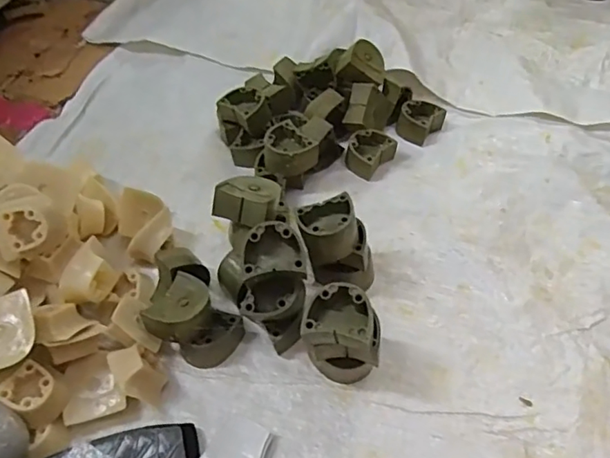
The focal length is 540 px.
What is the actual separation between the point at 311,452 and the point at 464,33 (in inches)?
21.40

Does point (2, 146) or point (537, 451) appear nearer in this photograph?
point (537, 451)

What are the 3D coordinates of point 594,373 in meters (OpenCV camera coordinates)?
(0.210, 0.104, 0.382)

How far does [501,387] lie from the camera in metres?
0.382

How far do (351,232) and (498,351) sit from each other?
142mm

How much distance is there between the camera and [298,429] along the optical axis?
381mm

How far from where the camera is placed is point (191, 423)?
382 mm

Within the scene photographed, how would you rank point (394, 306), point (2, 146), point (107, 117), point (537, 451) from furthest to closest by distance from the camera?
point (107, 117), point (2, 146), point (394, 306), point (537, 451)

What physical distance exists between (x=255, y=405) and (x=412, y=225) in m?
0.210

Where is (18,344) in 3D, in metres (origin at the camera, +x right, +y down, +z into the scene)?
(-0.185, 0.075, 0.358)

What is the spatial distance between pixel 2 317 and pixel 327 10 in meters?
0.529

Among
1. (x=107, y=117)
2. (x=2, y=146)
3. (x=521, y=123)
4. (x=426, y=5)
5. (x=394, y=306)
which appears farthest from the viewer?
(x=426, y=5)

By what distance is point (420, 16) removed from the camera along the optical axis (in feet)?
2.278

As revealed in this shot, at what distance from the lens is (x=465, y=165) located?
1.720 ft

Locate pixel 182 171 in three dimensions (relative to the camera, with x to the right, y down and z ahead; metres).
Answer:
(-0.124, -0.057, 0.551)

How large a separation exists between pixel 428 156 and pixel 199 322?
0.288 metres

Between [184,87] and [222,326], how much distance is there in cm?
33.9

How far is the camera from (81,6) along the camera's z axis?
0.775 meters

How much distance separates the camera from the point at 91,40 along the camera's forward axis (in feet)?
2.277

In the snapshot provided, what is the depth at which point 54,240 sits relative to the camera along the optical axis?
0.407 m

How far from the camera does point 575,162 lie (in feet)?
1.693

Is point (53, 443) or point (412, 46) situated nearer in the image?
point (53, 443)

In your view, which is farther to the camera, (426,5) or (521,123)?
(426,5)
